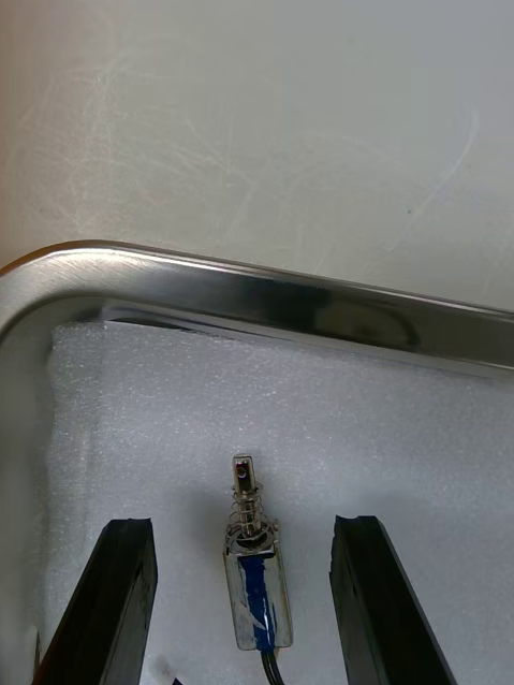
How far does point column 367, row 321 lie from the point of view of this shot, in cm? 8.8
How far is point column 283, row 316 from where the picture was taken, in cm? 8.9
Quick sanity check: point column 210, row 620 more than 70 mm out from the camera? Yes.
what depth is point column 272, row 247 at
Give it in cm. 11.7
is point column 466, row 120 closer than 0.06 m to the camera No.
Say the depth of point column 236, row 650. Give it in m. 0.134
